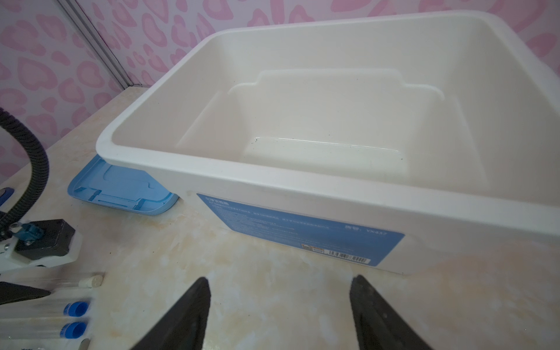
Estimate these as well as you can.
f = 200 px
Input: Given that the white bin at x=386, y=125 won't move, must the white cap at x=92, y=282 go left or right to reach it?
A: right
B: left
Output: A
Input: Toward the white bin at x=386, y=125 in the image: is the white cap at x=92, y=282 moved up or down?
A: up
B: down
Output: A
